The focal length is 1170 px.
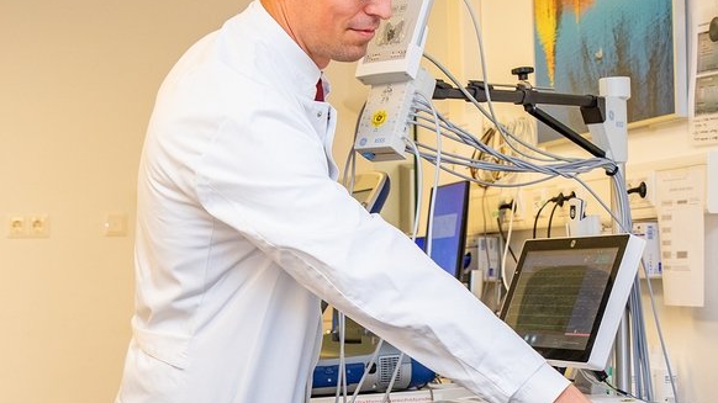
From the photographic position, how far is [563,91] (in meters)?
3.10

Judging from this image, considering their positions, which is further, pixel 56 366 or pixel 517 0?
pixel 56 366

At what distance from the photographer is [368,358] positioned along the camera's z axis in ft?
8.52

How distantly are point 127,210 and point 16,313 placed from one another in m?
0.53

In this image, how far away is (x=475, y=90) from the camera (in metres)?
2.44

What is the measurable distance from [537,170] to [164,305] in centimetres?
85

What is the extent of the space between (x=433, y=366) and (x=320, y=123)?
1.51 feet

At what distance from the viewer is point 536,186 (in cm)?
318

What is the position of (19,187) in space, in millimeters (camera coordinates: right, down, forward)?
(-1179, -48, 4012)

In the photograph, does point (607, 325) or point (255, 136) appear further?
point (607, 325)

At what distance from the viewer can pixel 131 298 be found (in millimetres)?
4139

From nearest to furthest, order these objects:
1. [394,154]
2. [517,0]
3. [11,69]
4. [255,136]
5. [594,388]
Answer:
[255,136] < [394,154] < [594,388] < [517,0] < [11,69]

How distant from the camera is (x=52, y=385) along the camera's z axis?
13.2 feet

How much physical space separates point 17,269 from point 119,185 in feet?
1.51

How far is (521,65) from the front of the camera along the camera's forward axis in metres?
3.31

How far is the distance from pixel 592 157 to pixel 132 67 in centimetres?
204

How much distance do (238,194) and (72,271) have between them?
8.70ft

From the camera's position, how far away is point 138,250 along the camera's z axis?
1.84 m

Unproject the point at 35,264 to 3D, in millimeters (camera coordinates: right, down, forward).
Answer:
(-1128, 219, 4021)

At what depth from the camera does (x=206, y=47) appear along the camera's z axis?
5.77ft

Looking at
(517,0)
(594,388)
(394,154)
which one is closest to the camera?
(394,154)

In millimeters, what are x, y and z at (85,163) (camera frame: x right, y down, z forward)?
(-964, -135, 4095)
